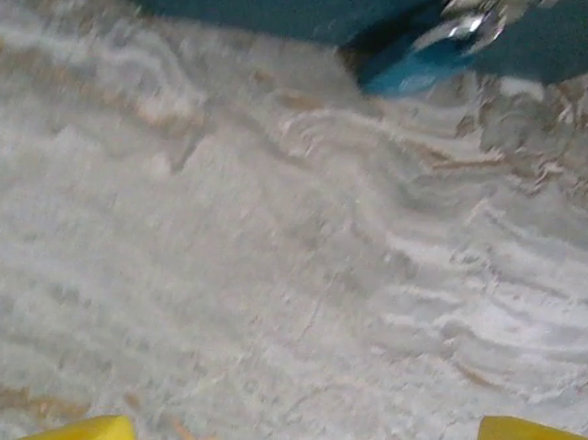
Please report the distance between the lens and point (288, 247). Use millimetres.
Roughly 155 millimetres from the viewpoint.
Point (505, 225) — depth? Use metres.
0.191 metres from the camera.
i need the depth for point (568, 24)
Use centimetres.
14.1 centimetres or so.
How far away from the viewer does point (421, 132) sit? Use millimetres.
It's roughly 176 millimetres from the lens.
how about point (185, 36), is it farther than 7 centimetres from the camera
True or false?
True.
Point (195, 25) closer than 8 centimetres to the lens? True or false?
False.
